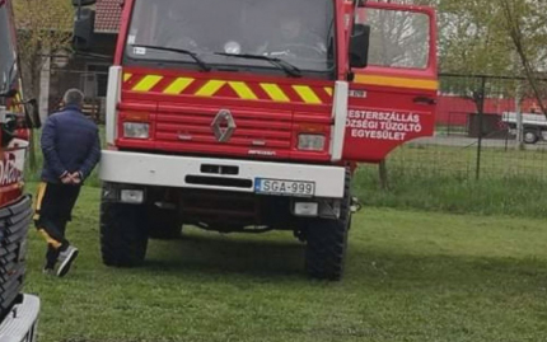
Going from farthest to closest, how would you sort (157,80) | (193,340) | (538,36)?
1. (538,36)
2. (157,80)
3. (193,340)

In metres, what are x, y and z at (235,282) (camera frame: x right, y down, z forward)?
(-0.35, 1.06, 11.53)

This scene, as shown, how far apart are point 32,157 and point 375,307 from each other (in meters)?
12.8

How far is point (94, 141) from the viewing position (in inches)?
452

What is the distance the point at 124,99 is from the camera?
1114cm

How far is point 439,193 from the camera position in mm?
22703

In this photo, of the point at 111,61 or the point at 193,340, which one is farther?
the point at 111,61

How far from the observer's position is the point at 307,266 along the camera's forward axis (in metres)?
11.8

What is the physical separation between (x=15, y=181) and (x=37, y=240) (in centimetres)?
840

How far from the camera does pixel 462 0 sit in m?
23.7

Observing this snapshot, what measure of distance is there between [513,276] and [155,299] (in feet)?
14.5

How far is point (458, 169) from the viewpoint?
928 inches

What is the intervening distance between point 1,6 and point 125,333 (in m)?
3.71

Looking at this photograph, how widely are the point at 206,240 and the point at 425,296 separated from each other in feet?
16.3

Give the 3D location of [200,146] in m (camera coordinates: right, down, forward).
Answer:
(-0.67, -0.22, 11.13)

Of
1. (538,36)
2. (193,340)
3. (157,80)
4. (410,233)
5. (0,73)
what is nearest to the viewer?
(0,73)

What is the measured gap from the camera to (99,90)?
23449mm

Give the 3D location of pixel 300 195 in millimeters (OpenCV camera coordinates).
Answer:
(244, 217, 11024)

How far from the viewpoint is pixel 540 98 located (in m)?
23.6

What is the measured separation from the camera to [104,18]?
19039mm

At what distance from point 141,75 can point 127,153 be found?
28.4 inches

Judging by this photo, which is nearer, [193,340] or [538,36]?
[193,340]

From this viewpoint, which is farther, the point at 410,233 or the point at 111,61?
the point at 410,233
